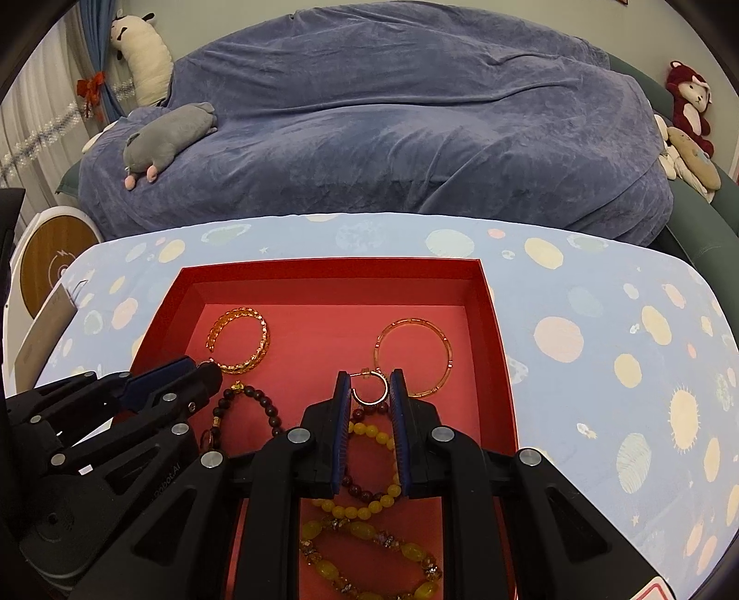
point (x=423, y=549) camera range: 4.5 in
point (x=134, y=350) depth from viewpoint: 8.4 in
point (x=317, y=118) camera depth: 28.6 in
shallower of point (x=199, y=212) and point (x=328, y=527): Point (x=328, y=527)
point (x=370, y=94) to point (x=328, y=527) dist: 43.6 in
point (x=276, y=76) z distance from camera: 30.9 in
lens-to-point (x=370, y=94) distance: 31.3 in
